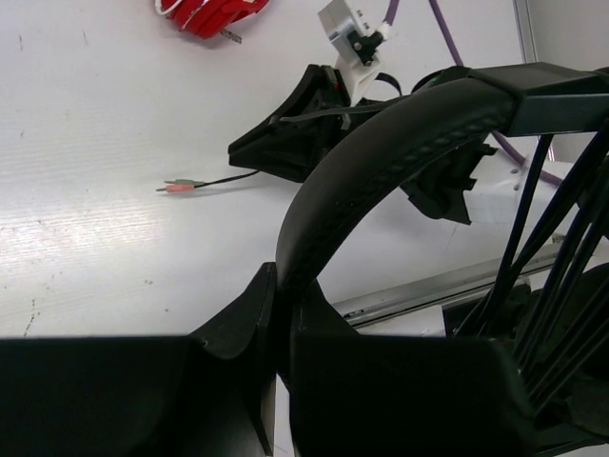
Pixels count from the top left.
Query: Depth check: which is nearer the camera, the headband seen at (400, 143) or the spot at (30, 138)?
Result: headband seen at (400, 143)
